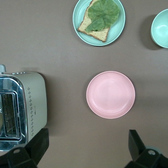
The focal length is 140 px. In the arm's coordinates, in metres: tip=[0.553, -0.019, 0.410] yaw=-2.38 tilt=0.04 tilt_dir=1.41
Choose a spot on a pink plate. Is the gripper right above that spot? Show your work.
Pink plate: pixel (110, 94)
Where the gripper would land: (98, 89)
Error right in the image ~ 0.048 m
Error up in the image ~ -0.025 m
Image right, in the arm's axes = (cos(yaw), sin(yaw)) = (cos(-2.38), sin(-2.38)) = (-0.724, -0.690)
Image up, in the arm's axes = (-sin(yaw), cos(yaw)) = (0.690, -0.724)
Move = error right * image right + error up * image up = 0.048 * (-0.724, -0.690) + (-0.025) * (0.690, -0.724) = (-0.052, -0.015) m
Goal = tip + move = (0.553, -0.019) + (-0.052, -0.015) = (0.501, -0.034) m
Length of the move = sqrt((-0.052)**2 + (-0.015)**2) = 0.054 m
Lined up (within 0.02 m)? 0.054 >= 0.02, so no
